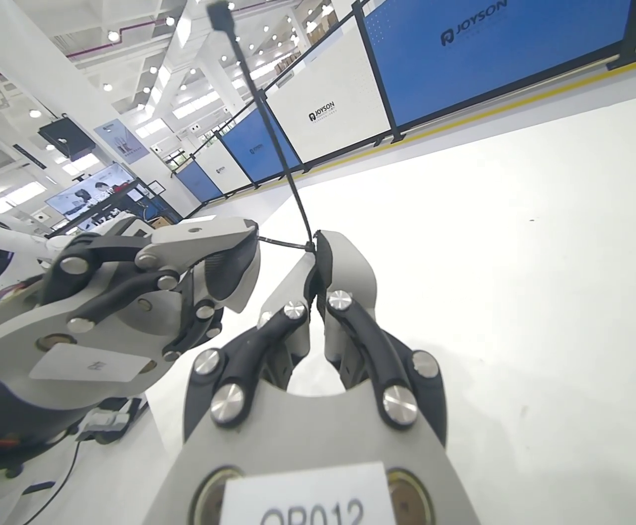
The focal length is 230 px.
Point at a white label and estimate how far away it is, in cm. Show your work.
Location: (352, 494)
Edge pixels: (224, 493), (388, 493)
Size in pixels = 388 - 224 = 164 px
Physical size: about 3.2 cm
Depth = focal length * physical size / size in pixels = 230 * 3.2 / 164 = 4.5 cm
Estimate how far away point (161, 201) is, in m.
3.901
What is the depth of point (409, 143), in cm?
203.2
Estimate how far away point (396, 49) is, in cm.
183.2
